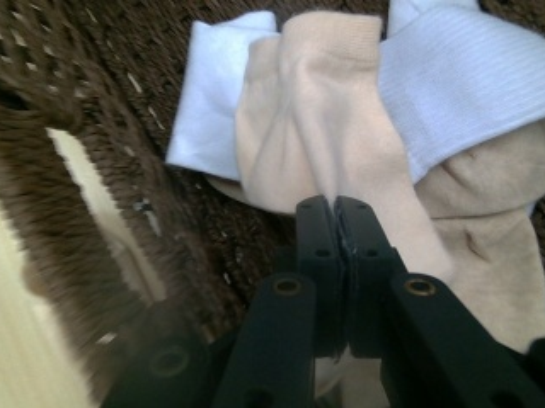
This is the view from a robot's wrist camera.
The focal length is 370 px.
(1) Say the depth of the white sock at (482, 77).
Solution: ~14.5cm
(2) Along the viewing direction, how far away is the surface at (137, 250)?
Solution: ~14.2cm
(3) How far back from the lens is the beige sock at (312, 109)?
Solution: ~13.1cm
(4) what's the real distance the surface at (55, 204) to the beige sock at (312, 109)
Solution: ~8.6cm
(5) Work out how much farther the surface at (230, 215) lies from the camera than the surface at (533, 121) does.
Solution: ~6.6cm
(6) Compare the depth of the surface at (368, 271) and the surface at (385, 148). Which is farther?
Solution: the surface at (385, 148)
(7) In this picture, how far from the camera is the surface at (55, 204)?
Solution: ~11.1cm
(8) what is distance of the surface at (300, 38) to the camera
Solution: ~14.6cm
